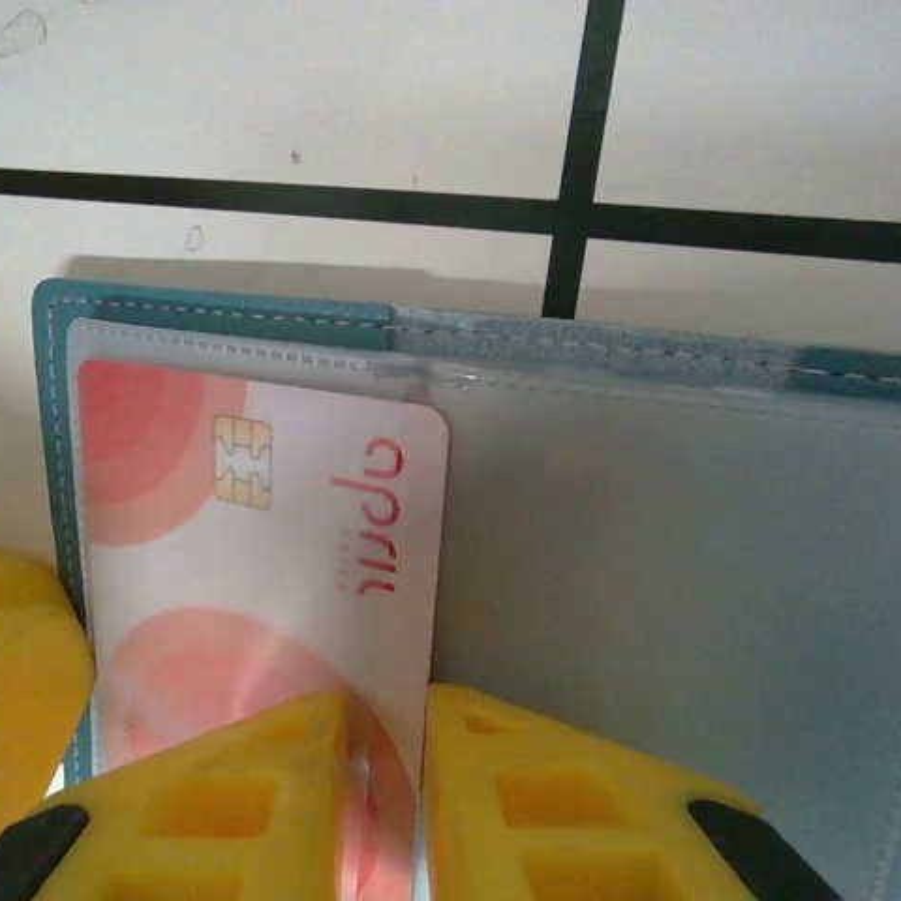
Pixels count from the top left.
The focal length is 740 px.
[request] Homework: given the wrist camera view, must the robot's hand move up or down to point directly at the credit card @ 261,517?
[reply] Up
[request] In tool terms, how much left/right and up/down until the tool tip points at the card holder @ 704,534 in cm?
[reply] 3.6 centimetres right, then 2.8 centimetres up
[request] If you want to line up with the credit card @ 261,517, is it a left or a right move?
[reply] Left
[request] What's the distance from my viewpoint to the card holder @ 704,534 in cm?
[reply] 8.2 centimetres
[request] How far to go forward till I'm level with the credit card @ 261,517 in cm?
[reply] 1.5 centimetres
